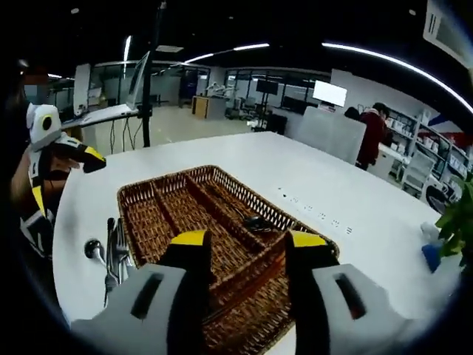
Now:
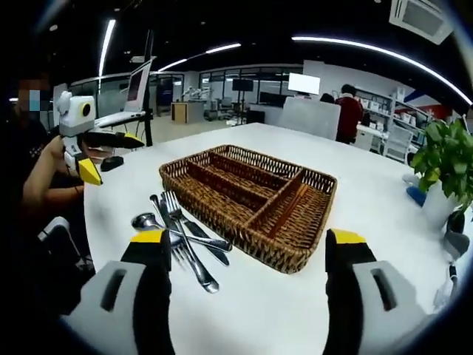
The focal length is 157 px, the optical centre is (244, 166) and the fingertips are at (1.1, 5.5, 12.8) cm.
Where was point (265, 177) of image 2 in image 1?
[240, 227]
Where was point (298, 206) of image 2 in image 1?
[270, 281]
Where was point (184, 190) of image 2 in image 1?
[131, 225]
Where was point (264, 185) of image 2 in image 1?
[237, 237]
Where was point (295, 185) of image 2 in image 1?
[278, 247]
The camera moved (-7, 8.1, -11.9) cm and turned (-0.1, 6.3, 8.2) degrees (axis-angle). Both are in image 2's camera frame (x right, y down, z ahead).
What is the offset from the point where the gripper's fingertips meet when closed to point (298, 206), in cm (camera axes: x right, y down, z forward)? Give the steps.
Match in image 1: (270, 281)
Lens distortion: too large to triangulate
Estimated depth: about 30.8 cm
Right of the camera: about 11.3 cm
Down from the camera: about 8.5 cm
From the fingertips = (right, down, depth) - fingertips = (11.3, 8.5, 30.8) - (1.1, 5.5, 12.8) = (10.2, 3.0, 18.0) cm
Would closing now pinch that exact spot? no
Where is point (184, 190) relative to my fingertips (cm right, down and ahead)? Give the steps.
Match in image 1: (131, 225)
Lens distortion: too large to triangulate
Estimated depth: about 26.8 cm
Right of the camera: about -10.9 cm
Down from the camera: about 4.4 cm
From the fingertips = (right, down, depth) - fingertips = (-10.9, 4.4, 26.8) - (1.1, 5.5, 12.8) = (-12.0, -1.1, 14.0) cm
Would closing now pinch that exact spot? no
